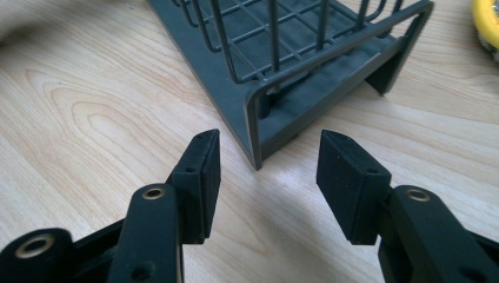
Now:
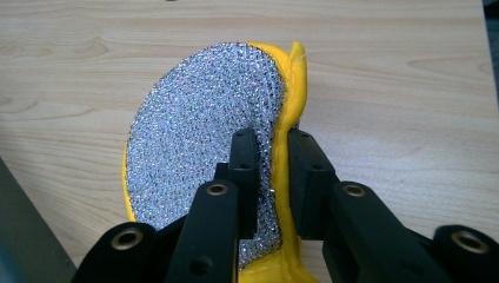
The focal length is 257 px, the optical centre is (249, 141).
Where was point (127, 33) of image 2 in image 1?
out of view
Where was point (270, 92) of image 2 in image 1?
out of view
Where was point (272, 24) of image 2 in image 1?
out of view
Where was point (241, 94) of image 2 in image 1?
out of view
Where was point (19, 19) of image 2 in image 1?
out of view
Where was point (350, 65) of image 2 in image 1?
out of view
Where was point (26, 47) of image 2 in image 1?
out of view
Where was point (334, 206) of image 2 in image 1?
on the gripper
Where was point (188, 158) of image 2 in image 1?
out of view
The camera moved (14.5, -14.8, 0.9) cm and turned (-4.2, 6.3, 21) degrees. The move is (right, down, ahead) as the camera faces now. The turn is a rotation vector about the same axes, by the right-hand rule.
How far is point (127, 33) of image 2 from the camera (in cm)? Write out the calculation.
Match in image 1: out of view, so can't triangulate
Estimated depth: about 23.8 cm
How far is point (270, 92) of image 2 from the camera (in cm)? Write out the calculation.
Match in image 1: out of view, so can't triangulate
Estimated depth: about 9.6 cm
